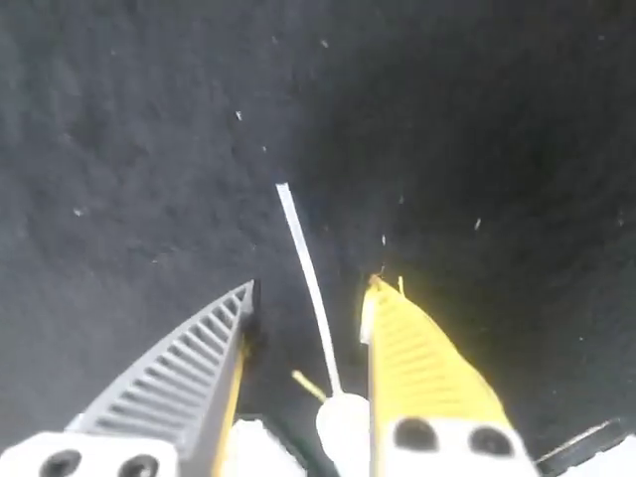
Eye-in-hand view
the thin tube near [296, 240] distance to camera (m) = 0.15
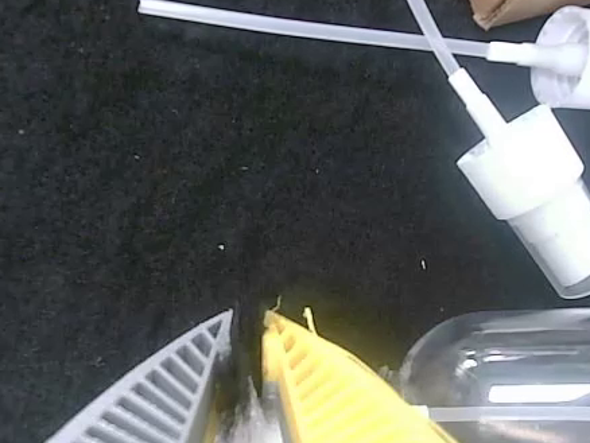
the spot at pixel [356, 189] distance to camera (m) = 0.15
